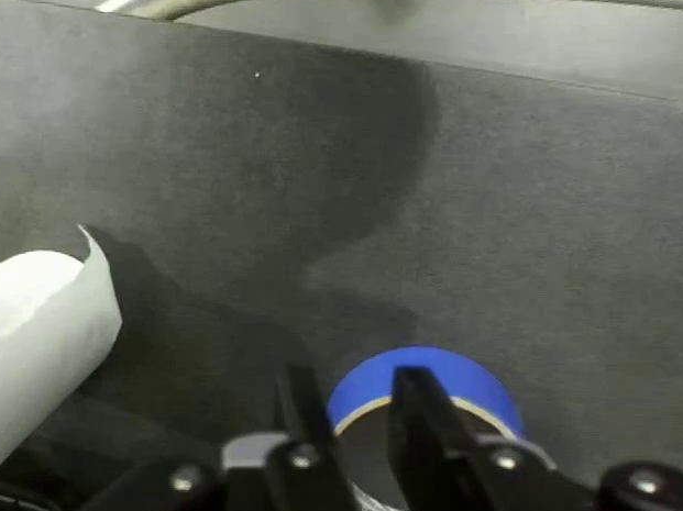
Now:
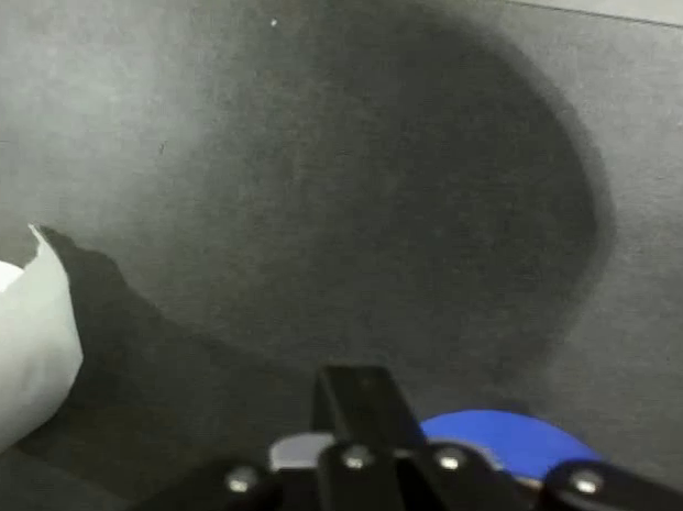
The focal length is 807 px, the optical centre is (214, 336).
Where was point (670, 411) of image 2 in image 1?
[541, 342]
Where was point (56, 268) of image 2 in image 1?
[100, 257]
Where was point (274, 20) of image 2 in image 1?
[257, 72]
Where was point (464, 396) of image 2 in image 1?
[402, 338]
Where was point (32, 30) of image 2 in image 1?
[73, 79]
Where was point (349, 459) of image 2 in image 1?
on the gripper
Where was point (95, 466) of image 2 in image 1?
[134, 401]
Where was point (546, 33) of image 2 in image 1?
[450, 83]
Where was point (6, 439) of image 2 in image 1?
[75, 385]
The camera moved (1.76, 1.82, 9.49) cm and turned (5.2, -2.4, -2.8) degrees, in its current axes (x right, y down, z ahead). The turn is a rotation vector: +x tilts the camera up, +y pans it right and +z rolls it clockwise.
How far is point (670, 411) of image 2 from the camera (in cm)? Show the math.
Match in image 1: (541, 342)
Lens distortion: small
Corrected for the turn = (541, 342) rotated by (-5.2, 2.4, 2.8) degrees = (581, 434)
Disparity in x = 581 - 670 = -89 px
Pixels from centre = 581 - 214 = 367 px
Depth = (focal length * move right - pixels from centre * move ahead) / disparity = (807 * 1.76 - 367 * 9.49) / (-89) = (1420.32 - 3482.83) / (-89) = -2062.51 / (-89) = 23.2 cm
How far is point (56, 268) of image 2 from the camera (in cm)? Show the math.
Match in image 1: (100, 257)
Lens distortion: small
Corrected for the turn = (100, 257) rotated by (-5.2, 2.4, 2.8) degrees = (137, 326)
Disparity in x = 137 - 56 = 81 px
Pixels from centre = 137 - 214 = -77 px
Depth = (focal length * move right - pixels from centre * move ahead) / disparity = (807 * 1.76 - (-77) * 9.49) / 81 = (1420.32 - (-730.73)) / 81 = 2151.05 / 81 = 26.6 cm
